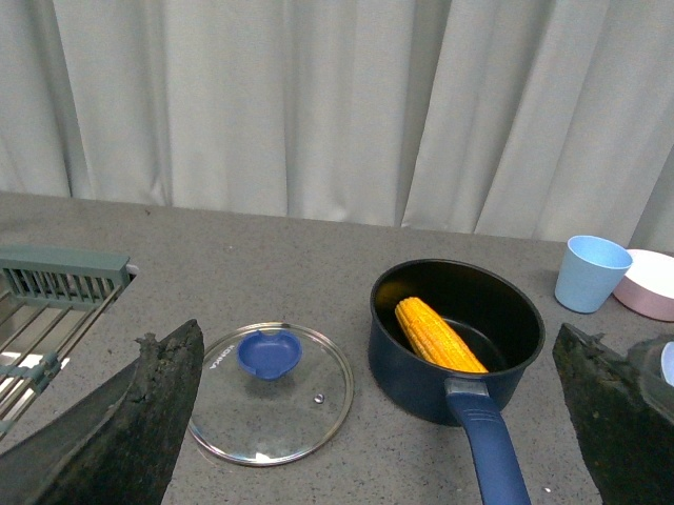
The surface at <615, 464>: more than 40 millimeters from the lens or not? Yes.
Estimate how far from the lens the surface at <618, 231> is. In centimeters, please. It's roughly 70.5 centimeters from the lens.
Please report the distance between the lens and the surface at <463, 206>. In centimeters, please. Its depth is about 70.4 centimeters.
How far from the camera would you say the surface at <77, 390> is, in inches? Maybe 16.3 inches.
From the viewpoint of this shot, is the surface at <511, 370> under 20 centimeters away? No.
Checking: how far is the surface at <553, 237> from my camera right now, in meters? The camera is 0.721 meters from the surface at <553, 237>.
